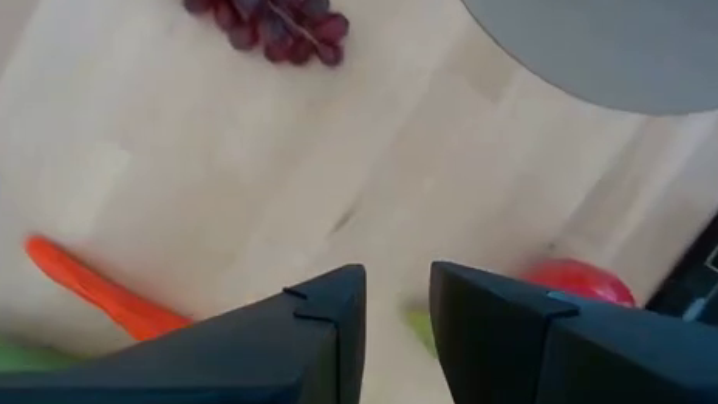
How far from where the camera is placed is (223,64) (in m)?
0.321

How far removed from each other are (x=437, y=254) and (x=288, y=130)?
0.140 metres

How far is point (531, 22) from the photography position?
341 mm

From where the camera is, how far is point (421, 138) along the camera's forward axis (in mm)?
350

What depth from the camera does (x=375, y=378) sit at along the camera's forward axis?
0.383 m

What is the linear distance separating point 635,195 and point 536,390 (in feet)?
1.211

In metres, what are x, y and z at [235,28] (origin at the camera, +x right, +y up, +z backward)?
(-0.075, 0.105, -0.300)

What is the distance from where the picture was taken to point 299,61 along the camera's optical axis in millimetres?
317

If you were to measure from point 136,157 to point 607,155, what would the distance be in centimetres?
33.2

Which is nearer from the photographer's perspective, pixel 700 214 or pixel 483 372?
pixel 483 372

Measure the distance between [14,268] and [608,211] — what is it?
0.425 m

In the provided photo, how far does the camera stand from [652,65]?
359 millimetres

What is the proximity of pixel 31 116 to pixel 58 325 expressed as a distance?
0.143 metres

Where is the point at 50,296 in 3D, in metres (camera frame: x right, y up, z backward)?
(-0.211, -0.064, -0.334)

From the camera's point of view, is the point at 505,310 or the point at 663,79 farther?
the point at 663,79

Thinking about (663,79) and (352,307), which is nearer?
(352,307)

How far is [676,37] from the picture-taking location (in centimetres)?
35.7

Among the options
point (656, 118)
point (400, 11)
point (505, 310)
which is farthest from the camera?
point (656, 118)

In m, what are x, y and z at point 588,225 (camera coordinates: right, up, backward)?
(0.173, -0.018, -0.381)

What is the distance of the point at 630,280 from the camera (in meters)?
0.397

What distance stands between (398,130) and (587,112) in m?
0.139

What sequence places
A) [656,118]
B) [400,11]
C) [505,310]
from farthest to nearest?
[656,118], [400,11], [505,310]

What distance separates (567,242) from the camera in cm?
38.2
